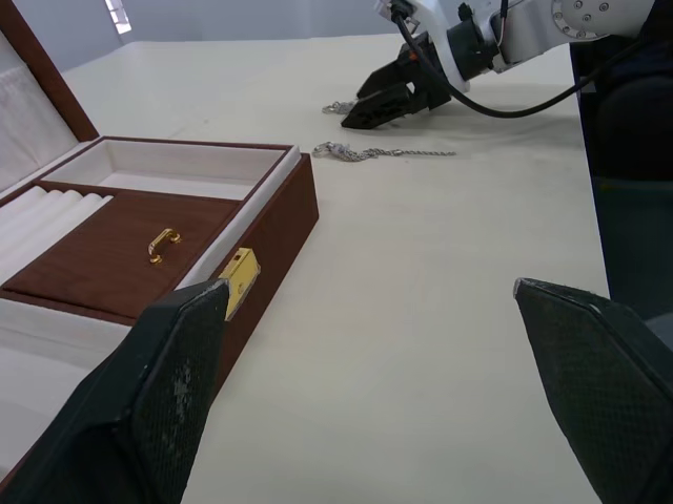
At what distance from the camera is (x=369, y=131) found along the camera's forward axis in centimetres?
39.2

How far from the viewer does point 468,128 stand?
0.37 meters

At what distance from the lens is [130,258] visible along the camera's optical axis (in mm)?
182

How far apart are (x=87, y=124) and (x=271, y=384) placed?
9.88 inches

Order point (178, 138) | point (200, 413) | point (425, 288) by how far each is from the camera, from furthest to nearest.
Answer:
point (178, 138)
point (425, 288)
point (200, 413)

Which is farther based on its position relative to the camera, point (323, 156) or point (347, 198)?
point (323, 156)

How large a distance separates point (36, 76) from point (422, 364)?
320 millimetres

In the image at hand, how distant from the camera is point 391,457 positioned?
15.8cm

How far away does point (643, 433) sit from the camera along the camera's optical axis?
0.06m

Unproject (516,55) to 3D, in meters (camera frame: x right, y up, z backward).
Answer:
(0.148, 0.162, -0.339)

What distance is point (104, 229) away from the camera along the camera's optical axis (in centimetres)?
20.4

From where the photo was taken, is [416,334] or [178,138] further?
[178,138]

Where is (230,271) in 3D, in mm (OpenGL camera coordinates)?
(-47, -9, -184)

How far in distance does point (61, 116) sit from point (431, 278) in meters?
0.29

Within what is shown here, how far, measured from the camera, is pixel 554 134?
344 mm

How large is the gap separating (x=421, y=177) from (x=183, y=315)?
26.9 cm

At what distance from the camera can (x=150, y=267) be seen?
0.18 metres

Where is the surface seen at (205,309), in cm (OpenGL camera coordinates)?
(-2.7, -1.2, -8.4)

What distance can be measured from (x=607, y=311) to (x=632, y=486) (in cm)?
2.7

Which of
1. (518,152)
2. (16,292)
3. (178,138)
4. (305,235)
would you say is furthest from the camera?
(178,138)

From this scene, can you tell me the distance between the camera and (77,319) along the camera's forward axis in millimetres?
158

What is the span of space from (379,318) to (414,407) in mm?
53

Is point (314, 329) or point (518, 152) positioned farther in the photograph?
point (518, 152)
